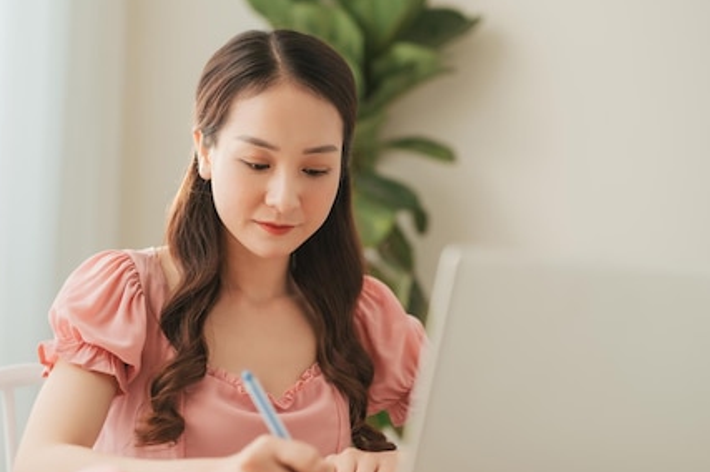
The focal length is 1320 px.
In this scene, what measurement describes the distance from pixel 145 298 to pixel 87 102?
1.69 m

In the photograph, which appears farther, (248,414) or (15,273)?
(15,273)

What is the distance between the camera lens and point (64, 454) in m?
1.30

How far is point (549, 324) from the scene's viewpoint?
2.74ft

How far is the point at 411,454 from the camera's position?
0.80 meters

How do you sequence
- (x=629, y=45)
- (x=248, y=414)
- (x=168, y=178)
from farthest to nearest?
1. (x=168, y=178)
2. (x=629, y=45)
3. (x=248, y=414)

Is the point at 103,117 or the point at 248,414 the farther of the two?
the point at 103,117

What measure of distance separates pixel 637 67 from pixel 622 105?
0.09 meters

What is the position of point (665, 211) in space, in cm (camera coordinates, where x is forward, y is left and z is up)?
(287, -67, 5)

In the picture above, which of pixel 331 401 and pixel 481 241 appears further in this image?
pixel 481 241

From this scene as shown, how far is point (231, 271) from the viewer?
170cm

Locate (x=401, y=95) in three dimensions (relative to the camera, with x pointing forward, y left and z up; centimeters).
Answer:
(319, -11, 34)

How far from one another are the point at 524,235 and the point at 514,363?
225 centimetres

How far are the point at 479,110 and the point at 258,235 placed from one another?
1.67 m

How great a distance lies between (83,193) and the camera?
3.21 metres

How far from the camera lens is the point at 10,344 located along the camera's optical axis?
2.98 meters

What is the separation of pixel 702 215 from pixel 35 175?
1.49 meters

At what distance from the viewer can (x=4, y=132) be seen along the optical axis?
9.63ft

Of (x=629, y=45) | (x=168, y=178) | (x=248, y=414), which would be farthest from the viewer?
(x=168, y=178)

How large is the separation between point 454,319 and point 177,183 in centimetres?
280

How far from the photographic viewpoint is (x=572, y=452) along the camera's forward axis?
875 millimetres

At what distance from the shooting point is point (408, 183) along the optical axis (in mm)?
3226

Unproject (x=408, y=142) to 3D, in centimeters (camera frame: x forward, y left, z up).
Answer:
(309, -12, 22)
